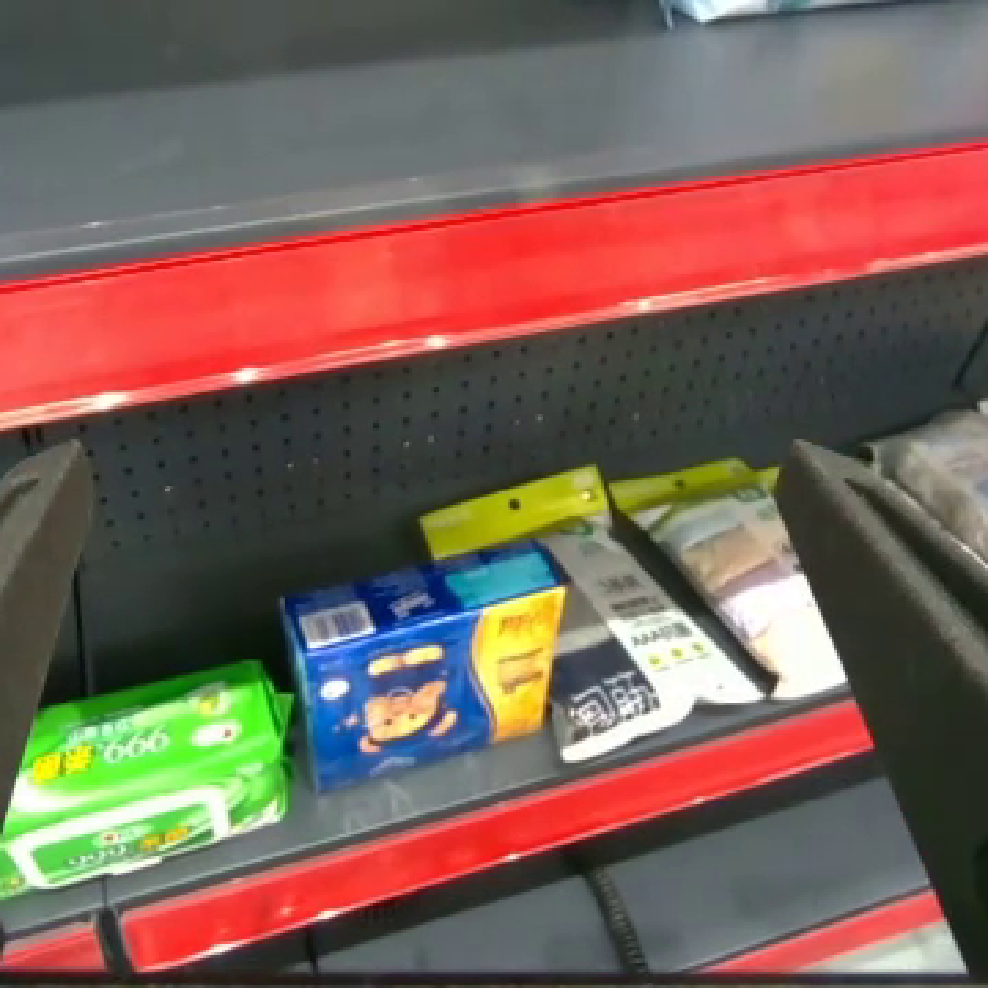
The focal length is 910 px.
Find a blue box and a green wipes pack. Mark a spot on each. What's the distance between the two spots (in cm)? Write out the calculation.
Blue box: at (418, 643), depth ≈ 50.7 cm
Green wipes pack: at (149, 769), depth ≈ 48.8 cm
Gap in the image plane ≈ 16.0 cm
Depth gap = 50.7 − 48.8 = 1.9 cm
Straight-line distance = √(gap in the image plane² + depth gap²) = √(16.0² + 1.9²) = 16.1 cm
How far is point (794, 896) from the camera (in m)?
0.925
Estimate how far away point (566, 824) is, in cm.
58.8
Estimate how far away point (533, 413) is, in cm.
70.9
